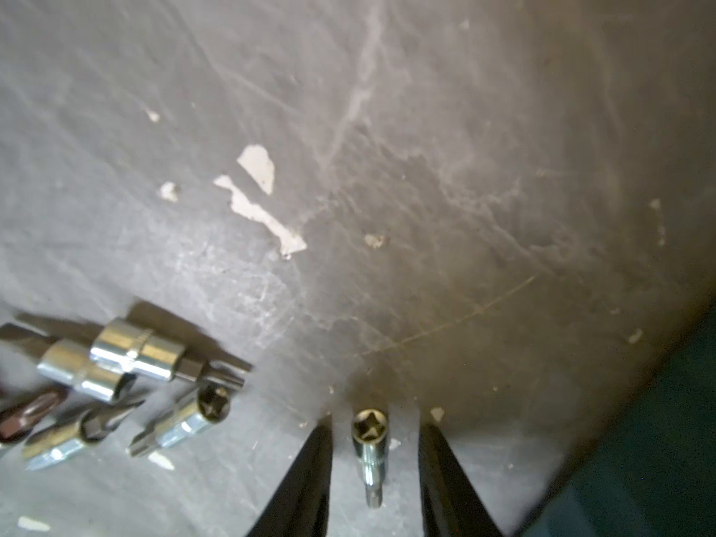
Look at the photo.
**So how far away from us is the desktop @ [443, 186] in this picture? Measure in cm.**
Roughly 6.9 cm from the viewpoint.

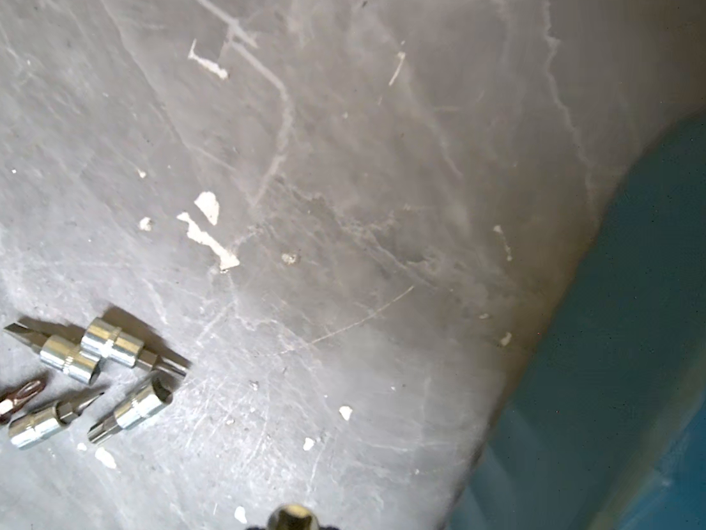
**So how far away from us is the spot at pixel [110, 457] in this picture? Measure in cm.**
Roughly 14.4 cm from the viewpoint.

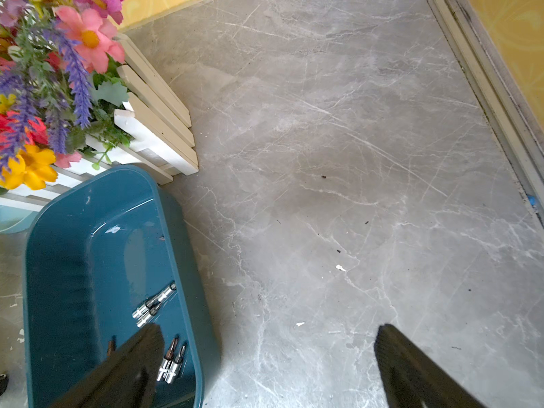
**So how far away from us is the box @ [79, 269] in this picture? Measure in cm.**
Roughly 28.0 cm from the viewpoint.

